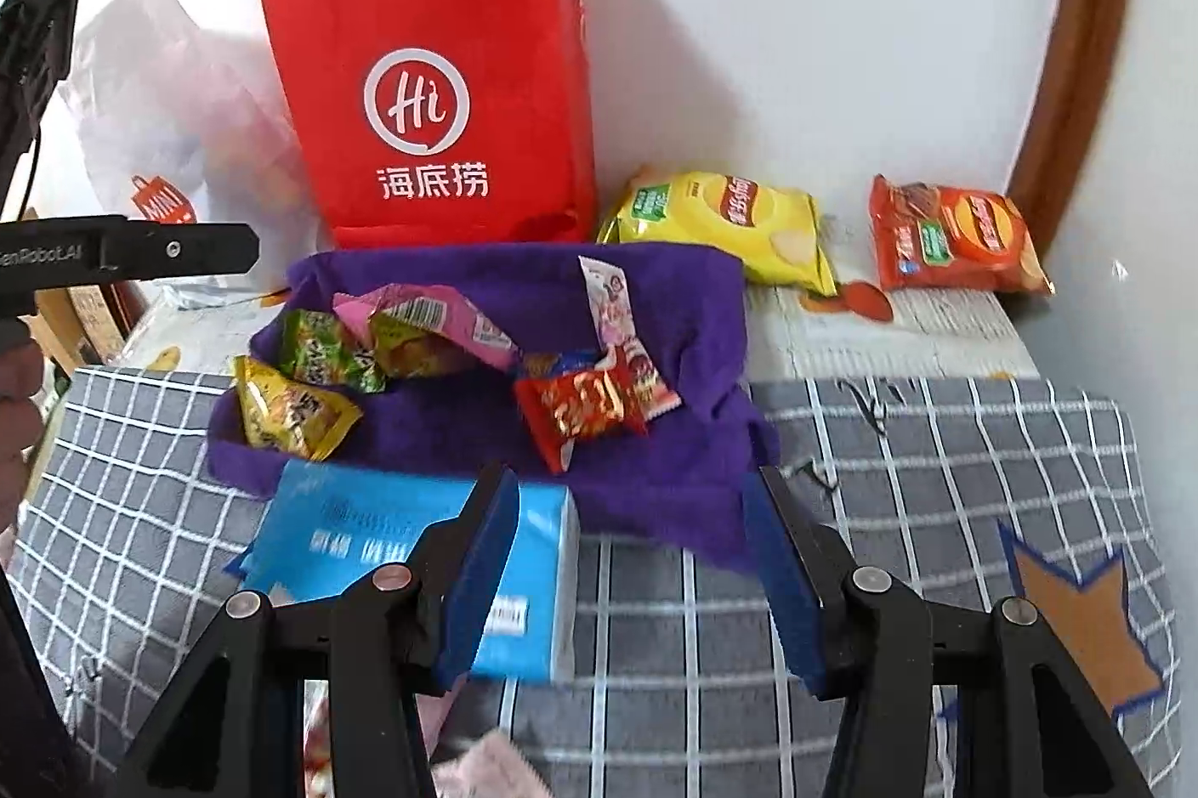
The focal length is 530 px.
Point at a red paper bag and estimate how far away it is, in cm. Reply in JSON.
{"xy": [444, 89], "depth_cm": 31.3}
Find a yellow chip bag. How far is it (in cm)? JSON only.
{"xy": [733, 225], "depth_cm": 40.5}
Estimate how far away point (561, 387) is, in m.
0.288
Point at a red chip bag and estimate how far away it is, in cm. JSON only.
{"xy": [954, 238], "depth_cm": 40.5}
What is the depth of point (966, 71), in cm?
38.0
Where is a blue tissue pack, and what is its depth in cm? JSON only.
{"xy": [345, 538], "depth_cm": 19.6}
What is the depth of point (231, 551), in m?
0.237
